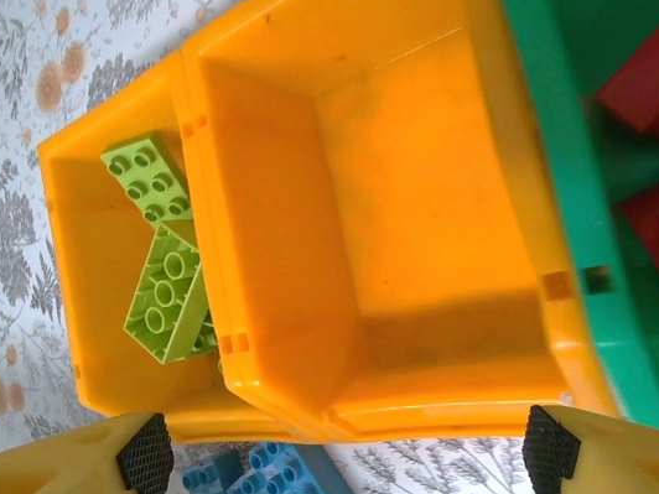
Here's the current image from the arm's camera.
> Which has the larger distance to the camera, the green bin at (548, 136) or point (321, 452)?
point (321, 452)
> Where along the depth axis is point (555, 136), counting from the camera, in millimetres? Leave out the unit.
121
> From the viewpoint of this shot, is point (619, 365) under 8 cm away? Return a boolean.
false
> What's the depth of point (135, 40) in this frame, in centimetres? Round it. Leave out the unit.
34
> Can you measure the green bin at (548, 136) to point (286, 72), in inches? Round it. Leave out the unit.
5
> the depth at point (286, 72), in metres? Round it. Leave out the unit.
0.22
